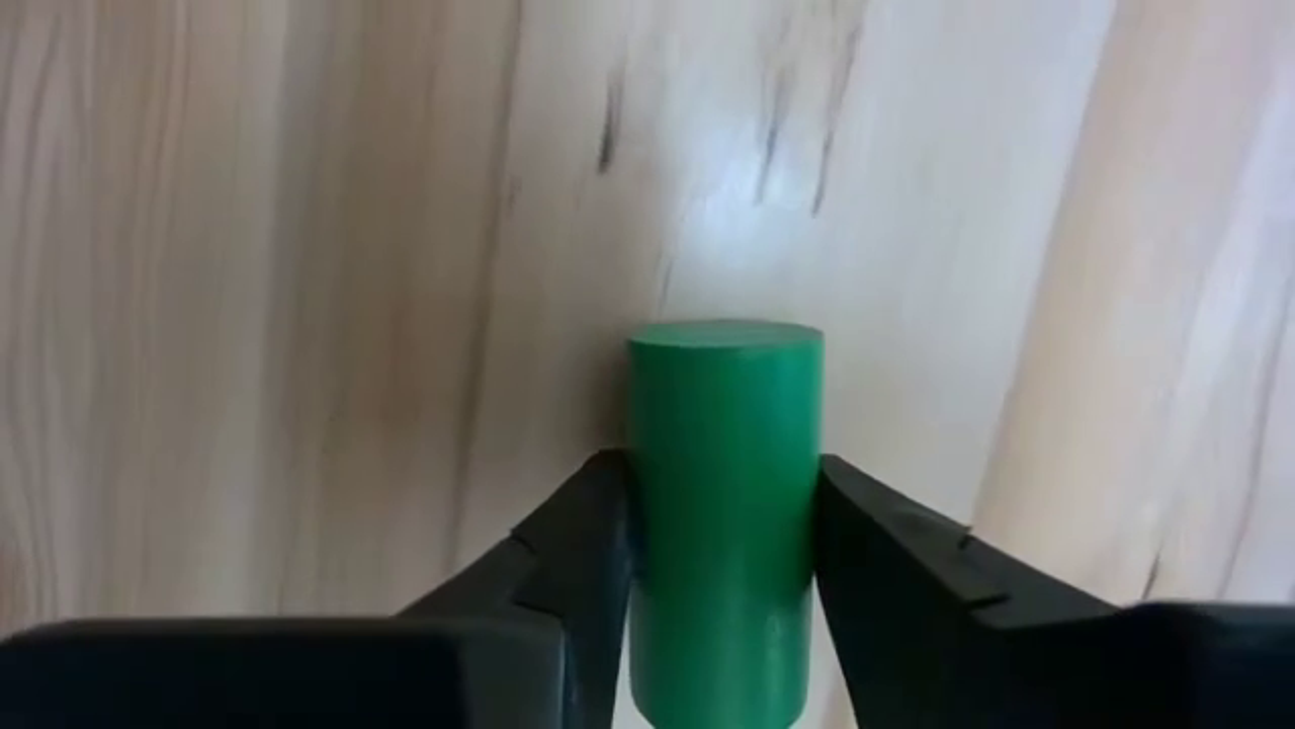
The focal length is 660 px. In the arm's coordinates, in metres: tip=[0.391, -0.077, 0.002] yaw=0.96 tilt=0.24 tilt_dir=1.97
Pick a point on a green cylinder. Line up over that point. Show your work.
Green cylinder: pixel (725, 375)
Where the gripper would land: (726, 481)
Gap right in the picture ≈ -0.005 m
Gap up in the picture ≈ 0.022 m
Picture right, in the arm's axes = (cos(yaw), sin(yaw)) = (cos(0.96), sin(0.96)) = (0.574, 0.819)
Picture up, in the arm's axes = (-sin(yaw), cos(yaw)) = (-0.819, 0.574)
Move = gap right * picture right + gap up * picture up = -0.005 * (0.574, 0.819) + 0.022 * (-0.819, 0.574) = (-0.021, 0.009) m
New position = tip + move = (0.391, -0.077) + (-0.021, 0.009) = (0.370, -0.068) m
Length of the move = sqrt((-0.021)^2 + 0.009^2) = 0.023 m
Lined up already (within 0.02 m)? 0.023 >= 0.02, so no
